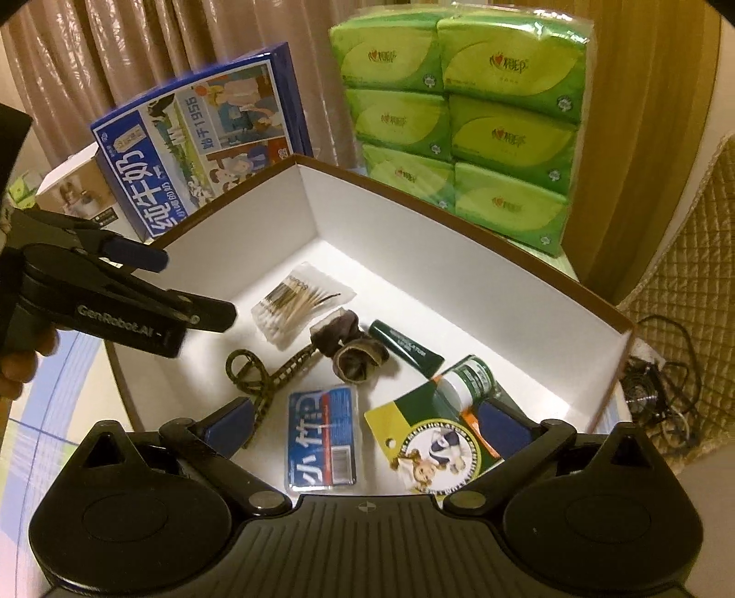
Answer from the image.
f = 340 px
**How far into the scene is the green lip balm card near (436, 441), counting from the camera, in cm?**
24.9

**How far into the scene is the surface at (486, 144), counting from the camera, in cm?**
30.0

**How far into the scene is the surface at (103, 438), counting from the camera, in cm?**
6.5

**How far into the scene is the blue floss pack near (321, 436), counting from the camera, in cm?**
23.5

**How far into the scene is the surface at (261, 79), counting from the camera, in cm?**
30.0

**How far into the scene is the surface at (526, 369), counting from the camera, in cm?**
26.7

